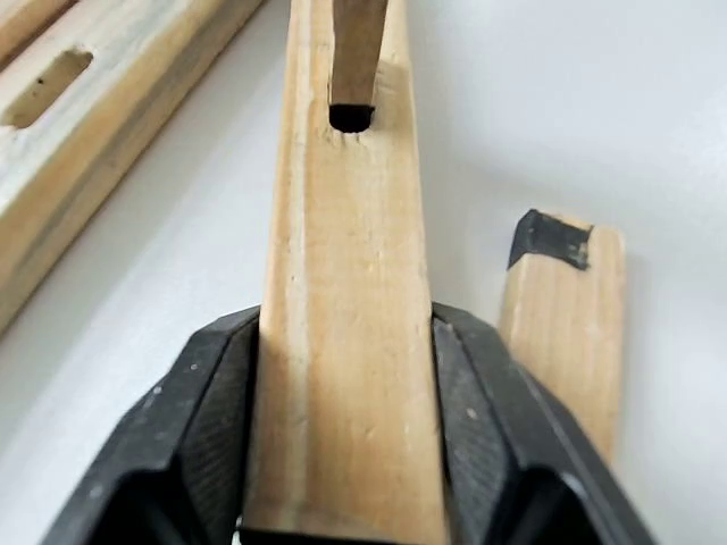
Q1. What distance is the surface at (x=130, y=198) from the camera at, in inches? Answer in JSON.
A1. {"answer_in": 5}

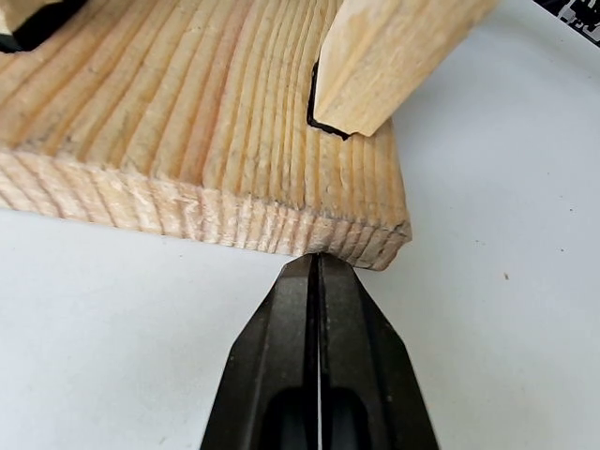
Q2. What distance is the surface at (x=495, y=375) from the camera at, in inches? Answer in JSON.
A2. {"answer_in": 4}

